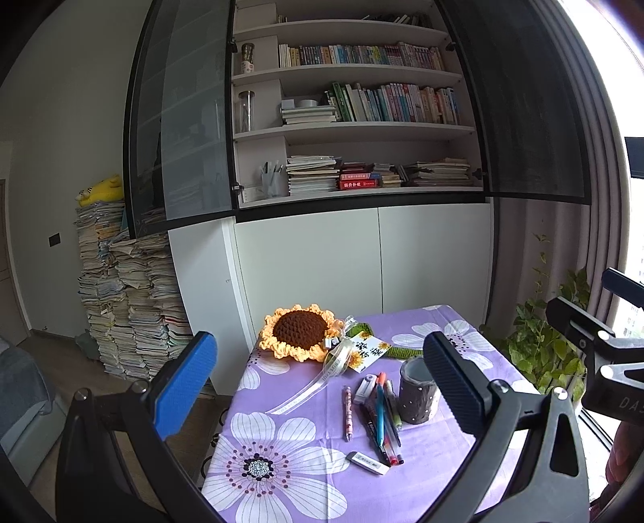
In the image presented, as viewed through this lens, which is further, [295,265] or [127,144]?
[295,265]

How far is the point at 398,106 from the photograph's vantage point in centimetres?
88.6

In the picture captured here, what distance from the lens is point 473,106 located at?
0.755 metres

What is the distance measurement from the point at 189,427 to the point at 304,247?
98.8 cm

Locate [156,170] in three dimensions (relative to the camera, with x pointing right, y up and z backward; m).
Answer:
(-0.349, 0.193, -0.405)

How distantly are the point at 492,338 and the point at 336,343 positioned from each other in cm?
63.4

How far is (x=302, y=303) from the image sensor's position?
91.9 centimetres

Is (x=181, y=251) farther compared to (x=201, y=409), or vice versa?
(x=201, y=409)

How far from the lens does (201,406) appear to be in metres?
0.977

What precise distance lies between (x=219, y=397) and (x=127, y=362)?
0.624 meters

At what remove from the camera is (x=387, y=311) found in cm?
94.4

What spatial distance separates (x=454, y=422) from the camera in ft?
0.976

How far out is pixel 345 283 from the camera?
2.974ft

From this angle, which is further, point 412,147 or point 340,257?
point 412,147

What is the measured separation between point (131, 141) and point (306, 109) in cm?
65.7

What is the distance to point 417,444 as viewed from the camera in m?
0.277

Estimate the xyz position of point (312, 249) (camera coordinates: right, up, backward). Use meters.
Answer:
(-0.039, 0.048, -0.869)

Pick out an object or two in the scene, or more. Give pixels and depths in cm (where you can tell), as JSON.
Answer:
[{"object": "white cabinet", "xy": [362, 262], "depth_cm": 89.0}, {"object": "plant", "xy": [539, 354]}, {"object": "card", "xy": [368, 351], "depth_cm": 50.1}, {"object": "purple flowered tablecloth", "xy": [314, 479]}, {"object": "pink pen", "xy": [347, 413], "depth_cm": 35.8}, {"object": "crocheted sunflower", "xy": [300, 331], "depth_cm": 54.3}]
